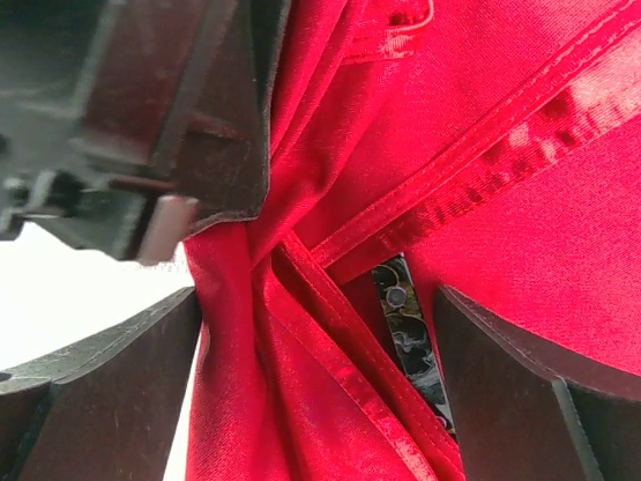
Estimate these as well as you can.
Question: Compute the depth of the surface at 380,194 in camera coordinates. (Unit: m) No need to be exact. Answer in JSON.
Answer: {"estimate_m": 0.14}

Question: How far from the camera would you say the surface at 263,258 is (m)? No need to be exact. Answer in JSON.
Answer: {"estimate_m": 0.14}

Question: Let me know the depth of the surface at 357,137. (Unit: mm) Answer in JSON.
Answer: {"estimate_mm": 136}

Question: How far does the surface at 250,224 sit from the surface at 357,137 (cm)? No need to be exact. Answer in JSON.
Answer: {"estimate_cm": 4}

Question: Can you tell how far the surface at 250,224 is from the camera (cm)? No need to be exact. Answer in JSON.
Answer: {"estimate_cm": 14}

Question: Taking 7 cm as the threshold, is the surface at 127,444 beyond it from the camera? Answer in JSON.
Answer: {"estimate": true}

